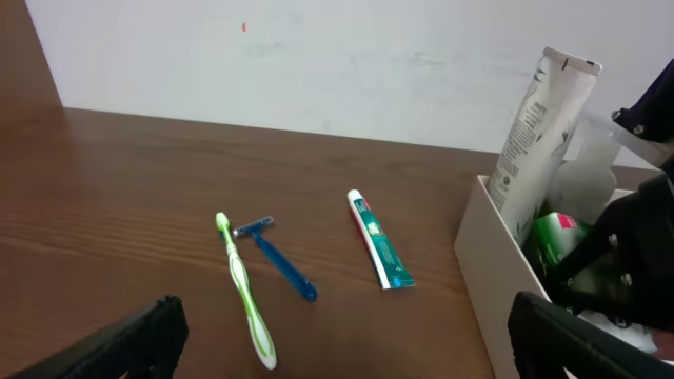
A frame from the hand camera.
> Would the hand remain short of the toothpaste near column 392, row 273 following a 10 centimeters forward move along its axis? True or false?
True.
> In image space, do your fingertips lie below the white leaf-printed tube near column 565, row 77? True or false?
True.
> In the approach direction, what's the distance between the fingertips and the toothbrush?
11.0 centimeters.
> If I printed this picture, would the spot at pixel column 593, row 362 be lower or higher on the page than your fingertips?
Lower.
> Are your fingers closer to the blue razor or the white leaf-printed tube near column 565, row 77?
The white leaf-printed tube.
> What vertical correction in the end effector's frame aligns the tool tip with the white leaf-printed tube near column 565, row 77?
3.8 centimeters up.
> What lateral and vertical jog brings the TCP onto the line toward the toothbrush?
5.9 centimeters left, then 13.9 centimeters down.
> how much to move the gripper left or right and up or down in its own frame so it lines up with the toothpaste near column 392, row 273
5.0 centimeters right, then 14.2 centimeters down.
